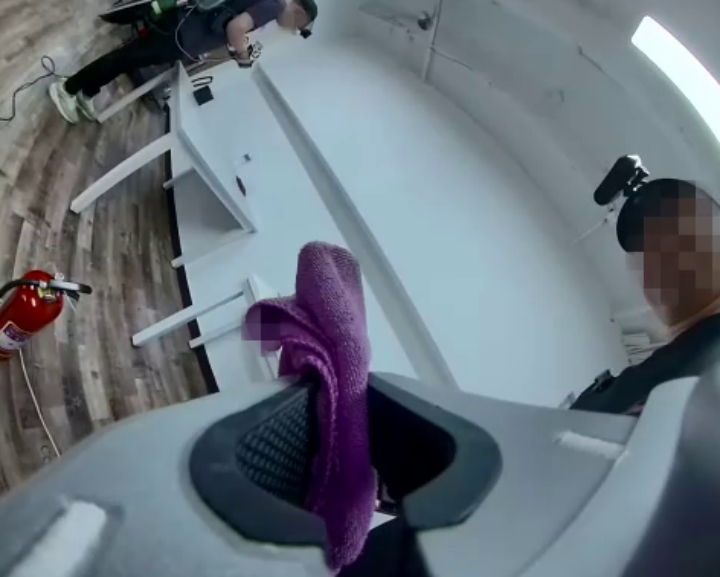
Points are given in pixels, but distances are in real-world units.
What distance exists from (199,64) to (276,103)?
238.2 cm

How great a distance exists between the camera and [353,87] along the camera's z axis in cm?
186.4

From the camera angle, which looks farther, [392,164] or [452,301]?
[392,164]

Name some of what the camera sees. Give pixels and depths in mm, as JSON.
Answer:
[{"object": "purple cloth", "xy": [330, 333], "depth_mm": 102}]

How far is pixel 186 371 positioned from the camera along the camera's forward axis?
115.7cm

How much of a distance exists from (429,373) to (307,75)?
310.0 centimetres

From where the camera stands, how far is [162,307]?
1.15 meters

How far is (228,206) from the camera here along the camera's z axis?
1.21m

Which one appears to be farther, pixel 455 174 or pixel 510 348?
pixel 455 174

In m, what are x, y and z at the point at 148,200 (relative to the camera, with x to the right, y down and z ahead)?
(-1.662, -0.661, 1.305)

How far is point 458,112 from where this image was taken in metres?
1.85

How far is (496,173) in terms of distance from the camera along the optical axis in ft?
5.53

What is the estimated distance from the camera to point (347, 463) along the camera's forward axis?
0.312 ft

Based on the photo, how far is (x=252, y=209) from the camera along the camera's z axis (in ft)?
5.31

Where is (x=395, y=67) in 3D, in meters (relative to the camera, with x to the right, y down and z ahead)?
(0.491, -2.543, 2.000)

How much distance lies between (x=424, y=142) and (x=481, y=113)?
73.4 cm

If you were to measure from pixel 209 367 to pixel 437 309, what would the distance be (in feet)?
4.93

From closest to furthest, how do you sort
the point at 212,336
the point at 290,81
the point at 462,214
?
the point at 212,336 → the point at 462,214 → the point at 290,81
